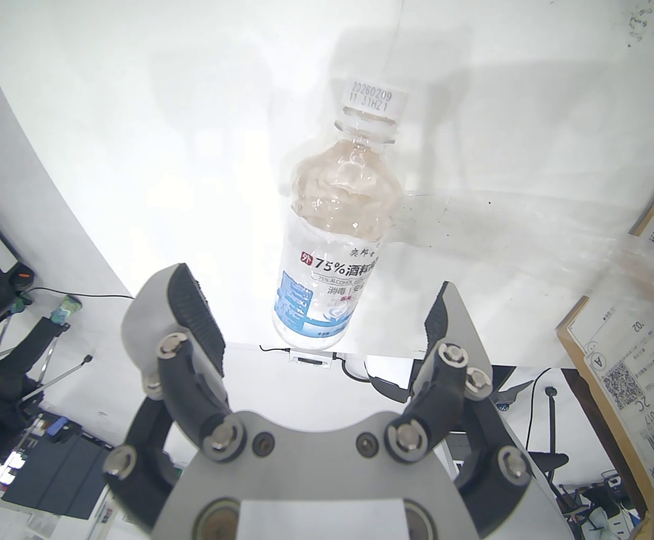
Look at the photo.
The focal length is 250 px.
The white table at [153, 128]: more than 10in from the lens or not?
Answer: no
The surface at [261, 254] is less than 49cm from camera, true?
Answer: yes
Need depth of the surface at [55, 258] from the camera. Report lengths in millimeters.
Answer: The camera is 1215mm from the surface at [55, 258].
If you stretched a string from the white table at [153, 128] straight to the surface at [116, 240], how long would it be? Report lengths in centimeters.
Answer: Just about 13cm.
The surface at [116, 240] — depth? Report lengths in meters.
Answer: The camera is 0.23m from the surface at [116, 240].
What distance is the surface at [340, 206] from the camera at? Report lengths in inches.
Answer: About 5in from the camera.
